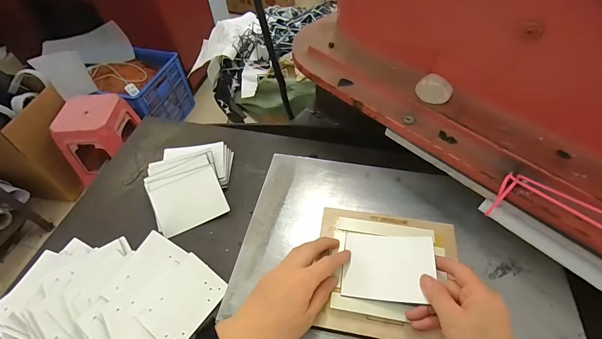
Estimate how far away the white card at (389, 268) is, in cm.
37.8
